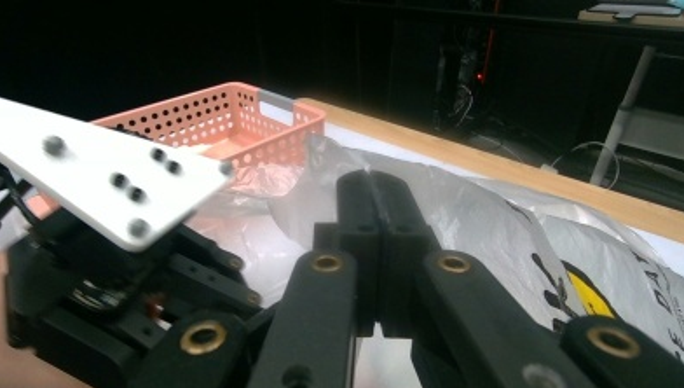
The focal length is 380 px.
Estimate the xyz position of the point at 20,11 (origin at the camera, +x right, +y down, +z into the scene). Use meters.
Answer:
(-0.602, -0.341, 0.696)

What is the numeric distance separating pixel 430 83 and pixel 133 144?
64.87 inches

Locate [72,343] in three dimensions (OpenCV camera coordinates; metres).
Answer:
(-0.095, 0.053, 0.131)

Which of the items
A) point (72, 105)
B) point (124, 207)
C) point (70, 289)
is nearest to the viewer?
point (124, 207)

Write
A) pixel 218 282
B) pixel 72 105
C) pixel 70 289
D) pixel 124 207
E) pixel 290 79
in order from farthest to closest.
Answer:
pixel 290 79 → pixel 72 105 → pixel 218 282 → pixel 70 289 → pixel 124 207

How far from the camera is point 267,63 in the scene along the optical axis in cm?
119.6

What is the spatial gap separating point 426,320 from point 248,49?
1177mm

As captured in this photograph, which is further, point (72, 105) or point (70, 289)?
point (72, 105)

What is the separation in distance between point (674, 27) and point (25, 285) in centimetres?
119.0

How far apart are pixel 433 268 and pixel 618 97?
5.514 feet

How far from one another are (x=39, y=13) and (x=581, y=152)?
179.4cm

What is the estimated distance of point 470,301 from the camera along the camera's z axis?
0.202 ft

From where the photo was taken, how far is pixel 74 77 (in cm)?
79.5

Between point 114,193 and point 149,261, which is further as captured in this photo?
point 149,261

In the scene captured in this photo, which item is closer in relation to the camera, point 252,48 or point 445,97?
point 252,48

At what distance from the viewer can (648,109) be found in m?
1.337

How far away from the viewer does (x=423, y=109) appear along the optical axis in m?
1.710

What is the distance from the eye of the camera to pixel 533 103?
1.715 metres

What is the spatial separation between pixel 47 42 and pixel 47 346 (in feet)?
2.803

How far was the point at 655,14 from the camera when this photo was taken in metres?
0.948

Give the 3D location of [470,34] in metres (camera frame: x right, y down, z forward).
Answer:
(0.620, -0.772, 1.830)

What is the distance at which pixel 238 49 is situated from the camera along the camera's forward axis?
1.090 metres

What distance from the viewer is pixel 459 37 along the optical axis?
182.0 centimetres
